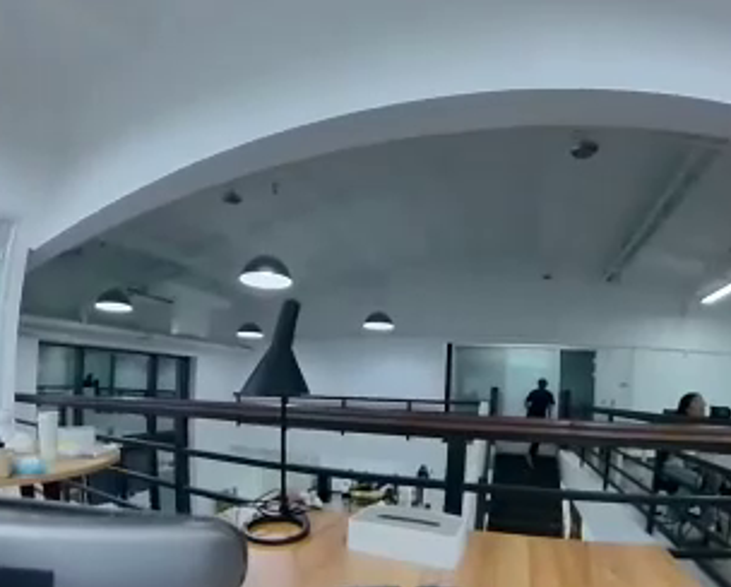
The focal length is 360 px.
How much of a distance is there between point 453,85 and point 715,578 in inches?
101.35

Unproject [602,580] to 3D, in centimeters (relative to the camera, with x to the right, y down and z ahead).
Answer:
(38.5, 44.0, 38.1)

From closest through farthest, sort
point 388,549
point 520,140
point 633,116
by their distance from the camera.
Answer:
point 388,549 → point 633,116 → point 520,140

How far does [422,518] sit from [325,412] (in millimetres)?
667

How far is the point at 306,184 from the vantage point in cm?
410.5

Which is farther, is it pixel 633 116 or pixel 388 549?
pixel 633 116

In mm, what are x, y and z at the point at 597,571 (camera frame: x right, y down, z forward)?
(397, 448, 412)

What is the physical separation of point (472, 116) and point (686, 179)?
3.164 m

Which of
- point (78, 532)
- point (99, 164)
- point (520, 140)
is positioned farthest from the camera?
point (520, 140)

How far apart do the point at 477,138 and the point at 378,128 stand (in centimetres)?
216.3

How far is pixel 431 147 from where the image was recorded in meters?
3.494

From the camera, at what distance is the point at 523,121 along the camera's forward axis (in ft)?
4.455

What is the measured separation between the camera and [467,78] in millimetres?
1323

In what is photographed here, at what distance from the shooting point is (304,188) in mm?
4185

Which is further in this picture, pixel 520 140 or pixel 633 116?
pixel 520 140

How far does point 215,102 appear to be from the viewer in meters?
1.858

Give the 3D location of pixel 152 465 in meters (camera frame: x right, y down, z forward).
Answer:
(-3.654, 2.627, 5.161)

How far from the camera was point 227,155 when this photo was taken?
1.720m

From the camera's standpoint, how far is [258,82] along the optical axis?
176.1 cm

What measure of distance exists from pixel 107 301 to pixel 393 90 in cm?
485.5

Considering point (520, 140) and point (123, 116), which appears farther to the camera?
point (520, 140)

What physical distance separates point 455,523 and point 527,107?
4.645 feet

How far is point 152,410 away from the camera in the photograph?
1571 mm
